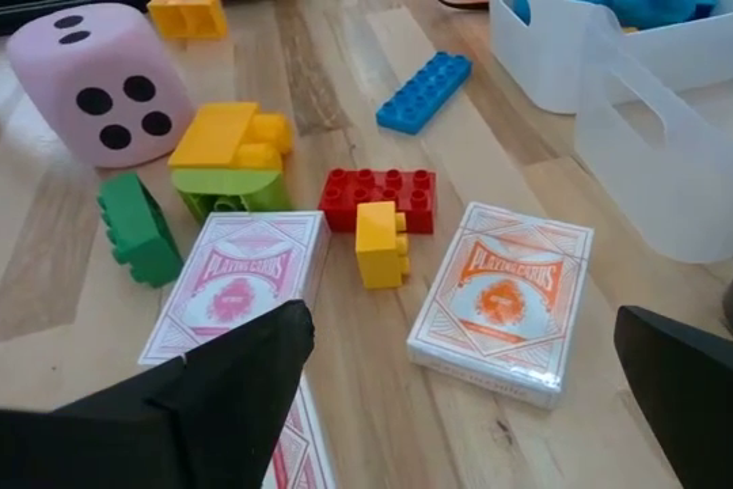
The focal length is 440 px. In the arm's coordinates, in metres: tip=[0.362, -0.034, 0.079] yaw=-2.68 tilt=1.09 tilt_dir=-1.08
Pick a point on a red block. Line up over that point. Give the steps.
Red block: pixel (354, 188)
Going straight down, the gripper lands at: (462, 445)
Gap right in the picture ≈ -0.053 m
Gap up in the picture ≈ 0.135 m
Picture right, in the arm's axes = (cos(yaw), sin(yaw)) = (cos(-2.68), sin(-2.68)) = (-0.895, -0.445)
Picture up, in the arm's axes = (-sin(yaw), cos(yaw)) = (0.445, -0.895)
Move = gap right × picture right + gap up × picture up = -0.053 × (-0.895, -0.445) + 0.135 × (0.445, -0.895) = (0.108, -0.097) m
Goal = tip + move = (0.362, -0.034) + (0.108, -0.097) = (0.470, -0.131) m
Length of the move = √(0.108² + (-0.097)²) = 0.145 m
Lined up already (within 0.02 m)? 0.145 ≥ 0.02, so no
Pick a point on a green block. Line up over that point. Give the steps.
Green block: pixel (140, 237)
Going straight down, the gripper lands at: (462, 445)
Gap right in the picture ≈ -0.155 m
Gap up in the picture ≈ 0.090 m
Picture right, in the arm's axes = (cos(yaw), sin(yaw)) = (cos(-2.68), sin(-2.68)) = (-0.895, -0.445)
Picture up, in the arm's axes = (-sin(yaw), cos(yaw)) = (0.445, -0.895)
Move = gap right × picture right + gap up × picture up = -0.155 × (-0.895, -0.445) + 0.090 × (0.445, -0.895) = (0.179, -0.012) m
Goal = tip + move = (0.362, -0.034) + (0.179, -0.012) = (0.541, -0.046) m
Length of the move = √(0.179² + (-0.012)²) = 0.179 m
Lined up already (within 0.02 m)? 0.179 ≥ 0.02, so no
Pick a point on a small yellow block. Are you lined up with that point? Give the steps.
Small yellow block: pixel (382, 224)
Going straight down, the gripper lands at: (462, 445)
Gap right in the picture ≈ -0.033 m
Gap up in the picture ≈ 0.093 m
Picture right, in the arm's axes = (cos(yaw), sin(yaw)) = (cos(-2.68), sin(-2.68)) = (-0.895, -0.445)
Picture up, in the arm's axes = (-sin(yaw), cos(yaw)) = (0.445, -0.895)
Move = gap right × picture right + gap up × picture up = -0.033 × (-0.895, -0.445) + 0.093 × (0.445, -0.895) = (0.071, -0.069) m
Goal = tip + move = (0.362, -0.034) + (0.071, -0.069) = (0.433, -0.103) m
Length of the move = √(0.071² + (-0.069)²) = 0.099 m
Lined up (within 0.02 m)? 0.099 ≥ 0.02, so no
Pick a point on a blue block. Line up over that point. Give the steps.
Blue block: pixel (409, 109)
Going straight down, the gripper lands at: (462, 445)
Gap right in the picture ≈ -0.025 m
Gap up in the picture ≈ 0.222 m
Picture right, in the arm's axes = (cos(yaw), sin(yaw)) = (cos(-2.68), sin(-2.68)) = (-0.895, -0.445)
Picture up, in the arm's axes = (-sin(yaw), cos(yaw)) = (0.445, -0.895)
Move = gap right × picture right + gap up × picture up = -0.025 × (-0.895, -0.445) + 0.222 × (0.445, -0.895) = (0.121, -0.188) m
Goal = tip + move = (0.362, -0.034) + (0.121, -0.188) = (0.483, -0.222) m
Length of the move = √(0.121² + (-0.188)²) = 0.224 m
Lined up already (within 0.02 m)? 0.224 ≥ 0.02, so no
